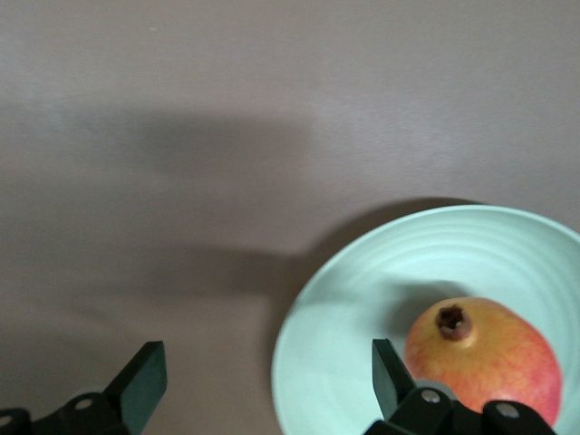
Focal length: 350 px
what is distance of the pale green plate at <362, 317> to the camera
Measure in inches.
9.1 in
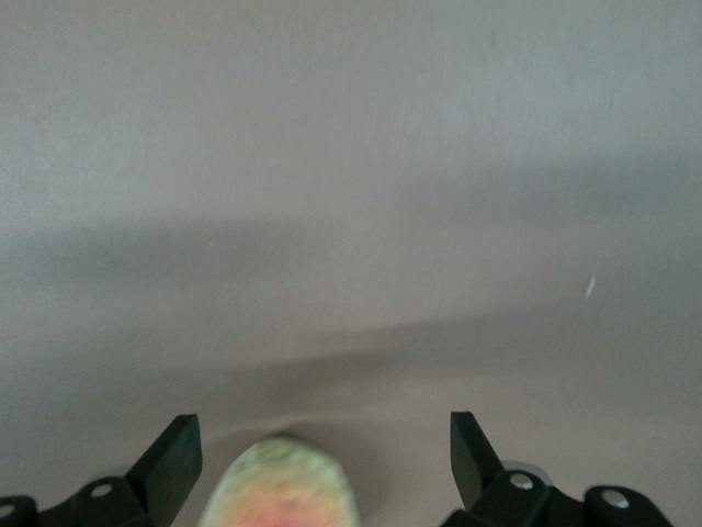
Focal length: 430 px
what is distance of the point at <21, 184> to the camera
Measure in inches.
8.1 in
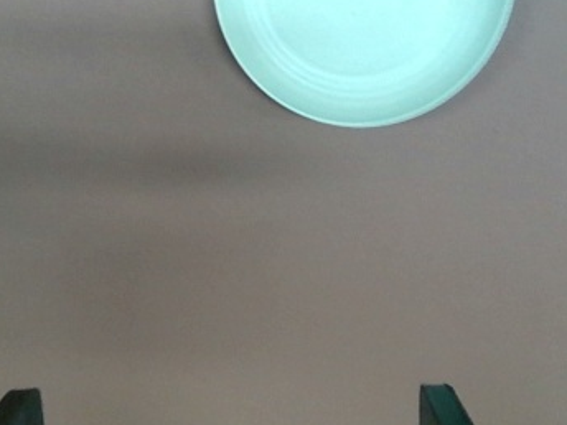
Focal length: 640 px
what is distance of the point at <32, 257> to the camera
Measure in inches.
23.6 in
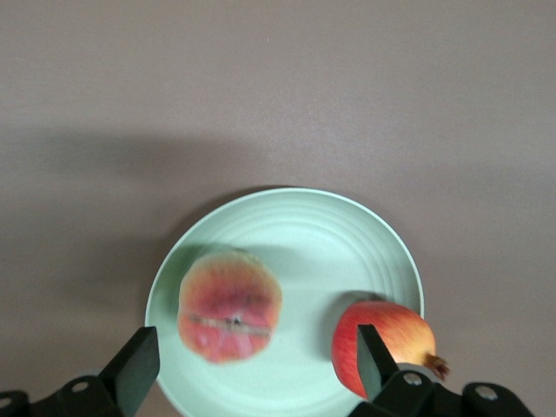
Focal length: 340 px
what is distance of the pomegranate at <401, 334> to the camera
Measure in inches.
9.7 in
